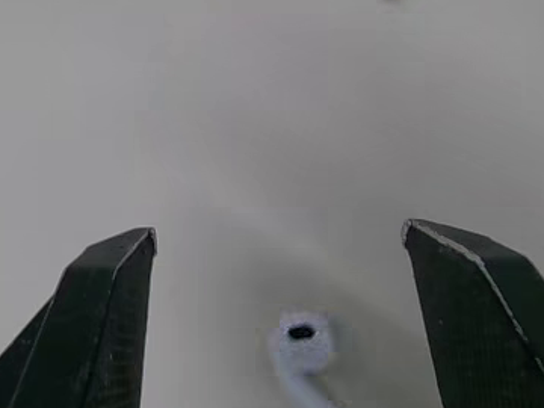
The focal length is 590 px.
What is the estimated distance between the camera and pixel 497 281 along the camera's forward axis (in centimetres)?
7.4

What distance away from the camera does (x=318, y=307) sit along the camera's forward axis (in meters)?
0.14

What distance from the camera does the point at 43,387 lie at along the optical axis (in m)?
0.06

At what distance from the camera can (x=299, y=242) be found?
14.4 cm

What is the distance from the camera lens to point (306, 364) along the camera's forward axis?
13.3 centimetres

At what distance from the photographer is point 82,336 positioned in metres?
0.07

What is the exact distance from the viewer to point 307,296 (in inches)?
5.47

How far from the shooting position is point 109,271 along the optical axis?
2.95 inches
